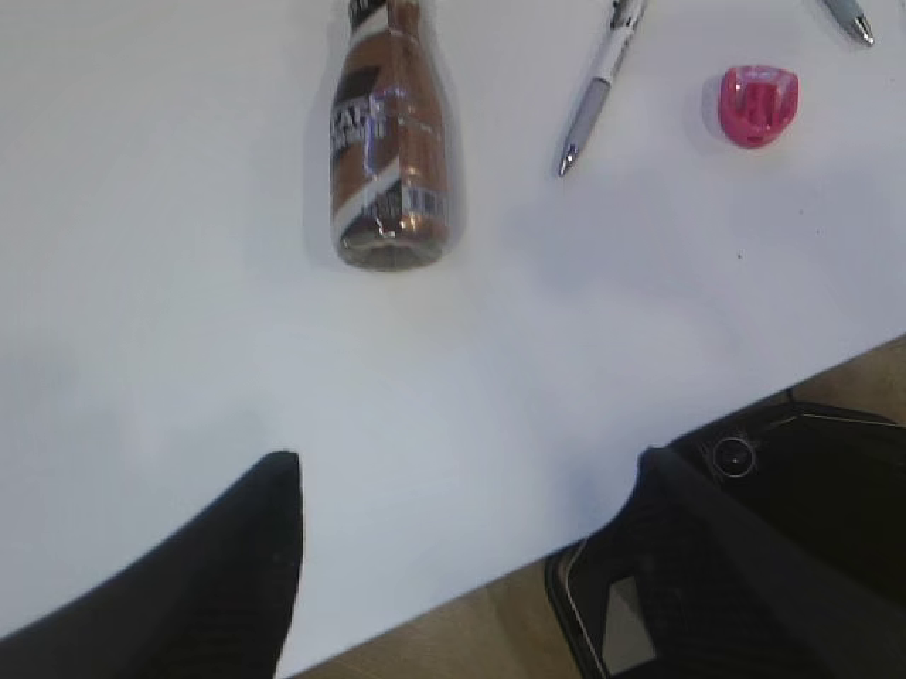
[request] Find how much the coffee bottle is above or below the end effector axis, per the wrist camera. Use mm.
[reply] Nudge it 22 mm up.
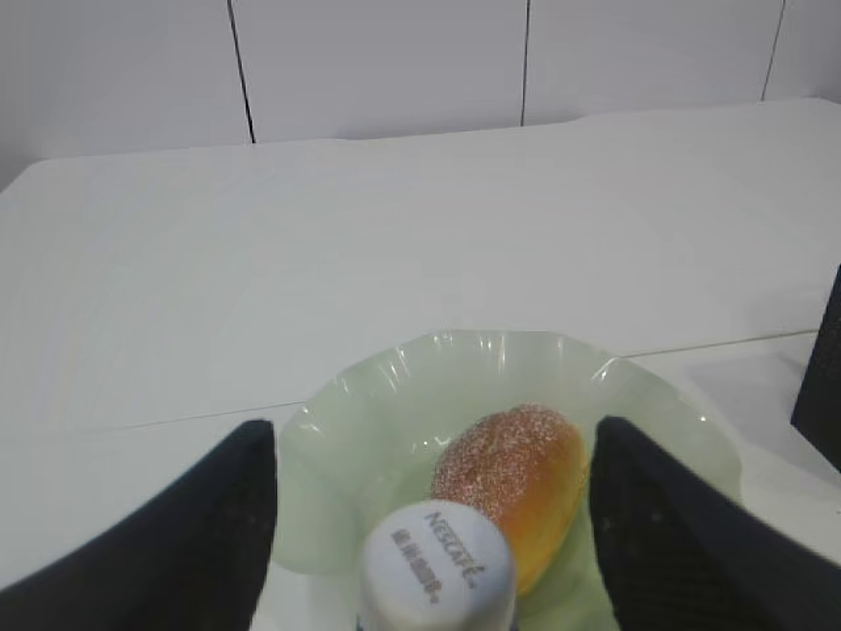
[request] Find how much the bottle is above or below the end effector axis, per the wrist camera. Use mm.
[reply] Nudge it 24 mm down.
